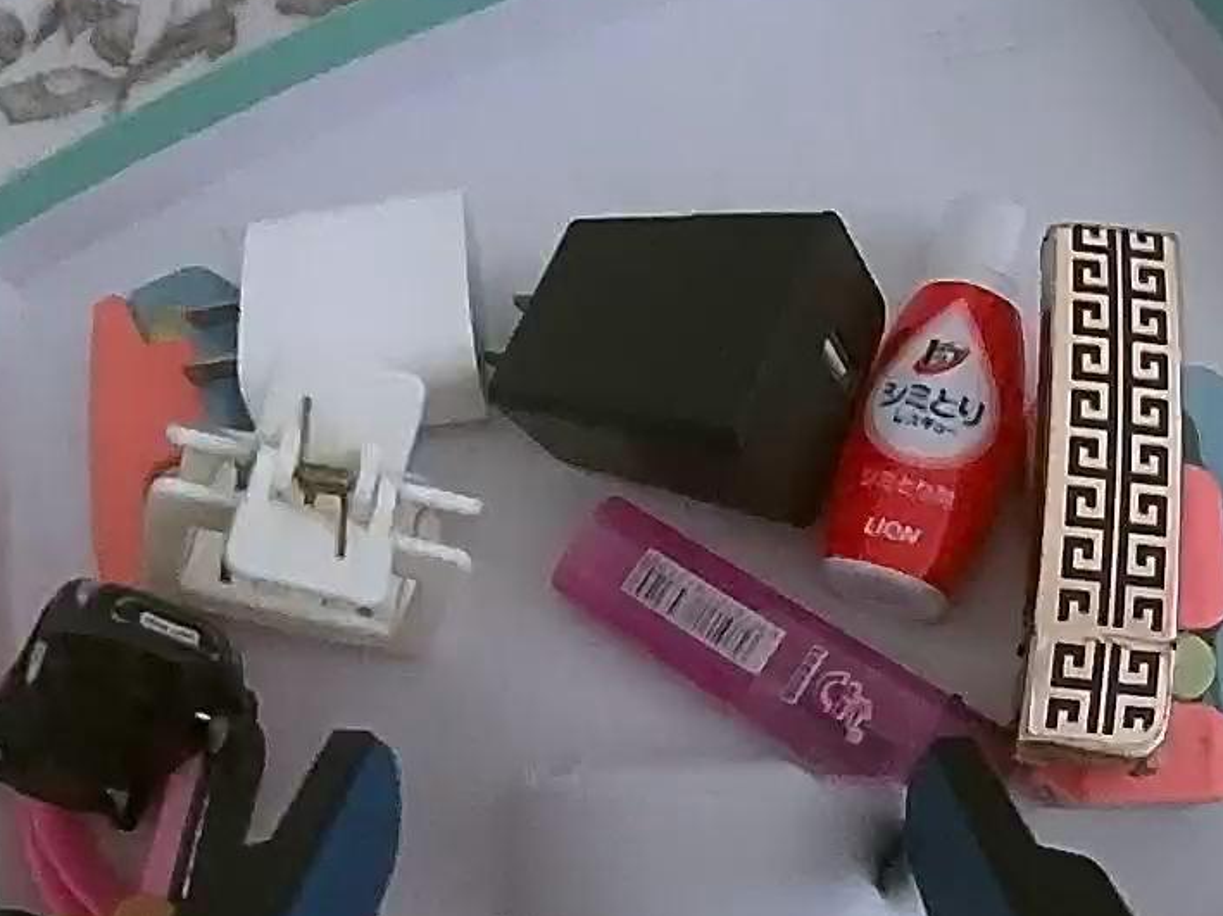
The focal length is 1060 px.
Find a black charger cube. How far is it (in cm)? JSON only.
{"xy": [694, 357], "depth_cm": 15.1}
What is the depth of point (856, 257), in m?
0.158
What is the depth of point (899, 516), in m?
0.155
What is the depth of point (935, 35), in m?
0.211
